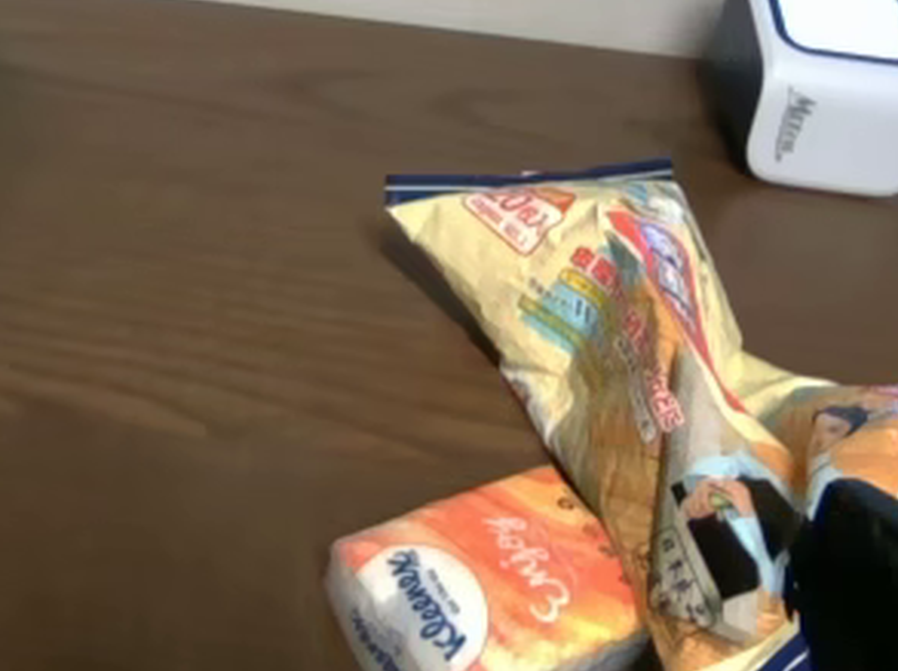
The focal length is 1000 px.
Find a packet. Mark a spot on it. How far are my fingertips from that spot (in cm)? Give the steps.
Where the fingertips would meet: at (299, 541), depth ≈ 9.5 cm
Packet: at (476, 586), depth ≈ 24.2 cm
Forward = object depth - fingertip depth = 24.2 - 9.5 = 14.7 cm
Right of the fingertips ≈ 4.2 cm
Down from the fingertips ≈ 6.3 cm
Straight-line distance = √(forward² + right² + down²) = √(14.7² + 4.2² + 6.3²) = 16.5 cm
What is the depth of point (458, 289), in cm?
35.6
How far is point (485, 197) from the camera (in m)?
0.36
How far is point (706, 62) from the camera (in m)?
0.60
